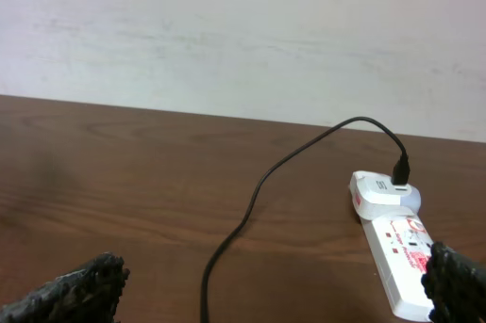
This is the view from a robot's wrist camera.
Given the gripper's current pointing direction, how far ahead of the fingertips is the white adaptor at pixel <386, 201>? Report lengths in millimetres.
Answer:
213 millimetres.
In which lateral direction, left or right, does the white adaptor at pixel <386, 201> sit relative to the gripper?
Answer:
Right.
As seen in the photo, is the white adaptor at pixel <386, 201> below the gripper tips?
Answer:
No.
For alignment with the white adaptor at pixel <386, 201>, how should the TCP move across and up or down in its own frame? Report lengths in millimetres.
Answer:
Right: 129 millimetres, down: 101 millimetres.
